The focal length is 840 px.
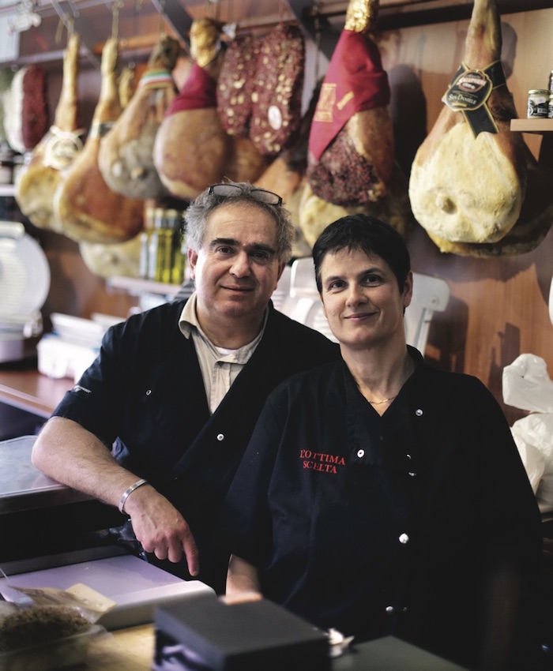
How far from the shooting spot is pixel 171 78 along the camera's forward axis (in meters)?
3.28

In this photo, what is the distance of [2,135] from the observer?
14.3ft

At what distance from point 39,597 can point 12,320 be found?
3282 mm

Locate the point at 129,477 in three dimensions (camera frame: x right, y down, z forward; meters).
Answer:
(-0.29, 0.28, 1.68)

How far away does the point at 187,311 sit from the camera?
1906 millimetres

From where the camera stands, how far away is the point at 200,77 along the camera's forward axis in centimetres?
299

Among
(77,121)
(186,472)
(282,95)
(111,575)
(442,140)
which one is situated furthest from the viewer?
(77,121)

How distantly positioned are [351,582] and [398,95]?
187cm

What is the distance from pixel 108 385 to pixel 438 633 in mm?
895

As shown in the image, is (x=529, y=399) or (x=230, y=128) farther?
(x=230, y=128)

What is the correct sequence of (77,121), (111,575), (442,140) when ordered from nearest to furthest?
(111,575)
(442,140)
(77,121)

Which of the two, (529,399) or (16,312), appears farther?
(16,312)

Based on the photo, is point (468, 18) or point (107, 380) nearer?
point (107, 380)

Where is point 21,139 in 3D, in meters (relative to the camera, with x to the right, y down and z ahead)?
(-1.28, -0.98, 4.19)

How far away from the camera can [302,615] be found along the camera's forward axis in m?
1.42

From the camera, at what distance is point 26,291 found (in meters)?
4.34

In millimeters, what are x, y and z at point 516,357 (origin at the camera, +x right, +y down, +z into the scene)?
(735, 67, 2562)

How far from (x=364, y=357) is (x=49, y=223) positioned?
9.41 ft

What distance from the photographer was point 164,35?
3.33 meters

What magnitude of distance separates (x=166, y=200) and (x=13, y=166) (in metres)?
1.36

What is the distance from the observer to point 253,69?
9.30 feet

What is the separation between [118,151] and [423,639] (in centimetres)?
241

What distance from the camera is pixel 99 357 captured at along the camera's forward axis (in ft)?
6.29
